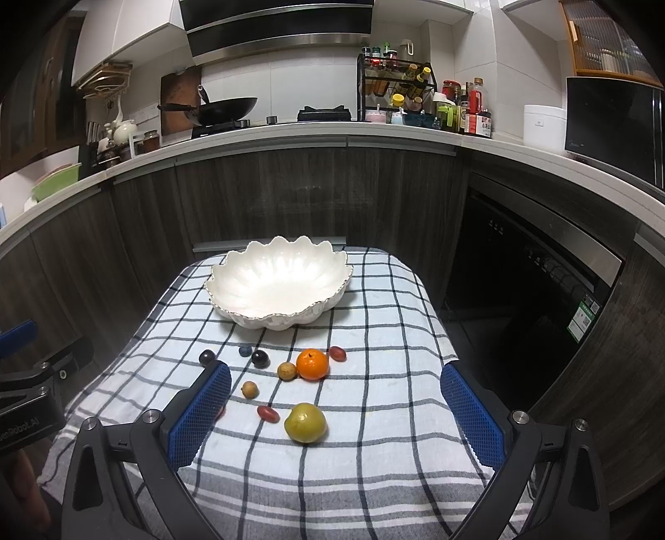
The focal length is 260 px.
What distance separates the red grape seen at (338, 353) from the camera? Answer in a sentence.
Answer: It's about 37.5 cm away.
Seen from the camera, which is farther off, the spot at (379, 359) or the checked cloth seen at (374, 465)? Answer in a sentence.
Answer: The spot at (379, 359) is further.
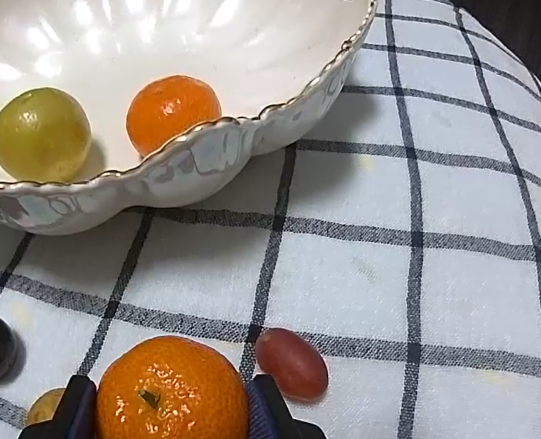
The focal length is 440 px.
What distance separates the spot at (109, 362) from the camera? Answer in a sentence.
Answer: It's about 15.2 cm away.
Seen from the camera, which is farther off, the red grape seen at (292, 364) or the spot at (67, 128)? Answer in a sentence.
Answer: The spot at (67, 128) is further.
